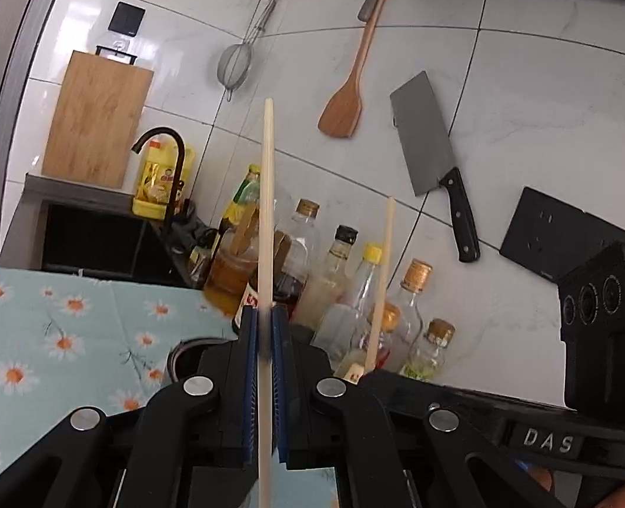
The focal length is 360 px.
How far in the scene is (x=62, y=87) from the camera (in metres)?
0.716

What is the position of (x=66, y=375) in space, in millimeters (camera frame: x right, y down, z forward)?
(-289, 154, 346)

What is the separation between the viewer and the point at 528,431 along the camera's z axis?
10.0 centimetres

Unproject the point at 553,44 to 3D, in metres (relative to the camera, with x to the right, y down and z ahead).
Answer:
(0.334, -0.263, 0.345)

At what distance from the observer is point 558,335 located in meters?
0.343

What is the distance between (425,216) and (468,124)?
0.144m

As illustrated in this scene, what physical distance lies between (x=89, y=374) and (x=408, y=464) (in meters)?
0.434

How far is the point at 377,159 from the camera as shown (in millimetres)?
571

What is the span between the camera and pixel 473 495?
51 millimetres

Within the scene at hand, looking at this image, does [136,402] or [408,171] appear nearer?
[136,402]

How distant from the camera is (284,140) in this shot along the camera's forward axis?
765 millimetres

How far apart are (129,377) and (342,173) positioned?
0.472 metres

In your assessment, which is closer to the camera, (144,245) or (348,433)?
(348,433)

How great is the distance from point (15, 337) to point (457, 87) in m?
0.704

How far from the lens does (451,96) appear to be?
1.542 ft

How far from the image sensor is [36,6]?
0.578 metres

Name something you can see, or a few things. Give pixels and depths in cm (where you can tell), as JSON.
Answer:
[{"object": "pale wooden chopstick", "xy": [266, 244]}, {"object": "strainer", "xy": [236, 65], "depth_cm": 88.6}, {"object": "cleaver", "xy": [433, 150], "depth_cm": 47.9}, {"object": "hanging wooden spatula", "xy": [350, 92], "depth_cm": 61.4}, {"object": "black tap", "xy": [179, 166], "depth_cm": 89.8}, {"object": "cutting board", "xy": [97, 121], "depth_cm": 82.1}]
